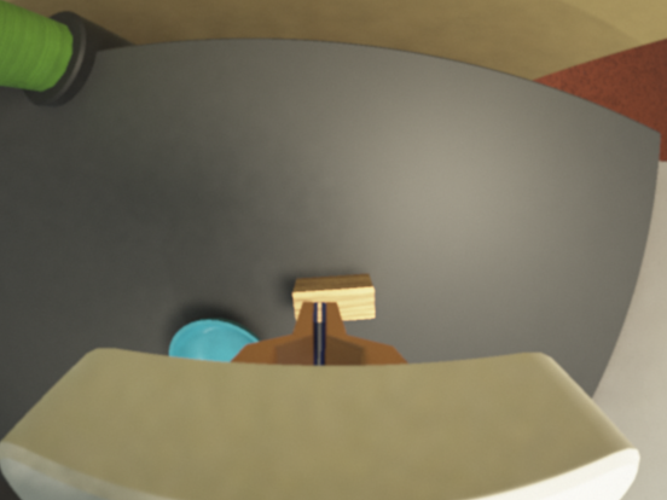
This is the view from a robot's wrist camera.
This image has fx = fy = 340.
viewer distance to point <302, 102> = 22.7 cm.
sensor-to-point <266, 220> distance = 24.8 cm.
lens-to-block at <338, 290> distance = 23.1 cm.
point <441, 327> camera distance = 27.3 cm.
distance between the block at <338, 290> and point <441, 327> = 10.4 cm.
